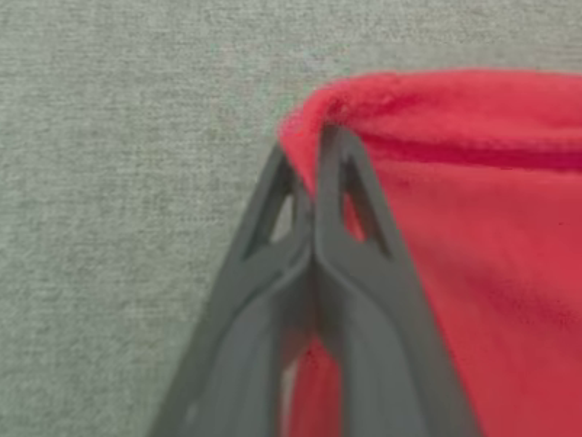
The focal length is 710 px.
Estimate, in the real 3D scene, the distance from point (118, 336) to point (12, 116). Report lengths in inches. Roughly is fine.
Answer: 2 inches.
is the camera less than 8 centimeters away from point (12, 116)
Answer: Nope.
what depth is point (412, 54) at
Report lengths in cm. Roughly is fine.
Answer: 18 centimeters.
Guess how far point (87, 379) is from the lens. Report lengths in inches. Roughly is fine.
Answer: 5 inches.
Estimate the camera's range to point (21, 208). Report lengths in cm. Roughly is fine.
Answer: 15 centimeters.
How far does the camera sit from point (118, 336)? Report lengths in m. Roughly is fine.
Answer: 0.14 meters.
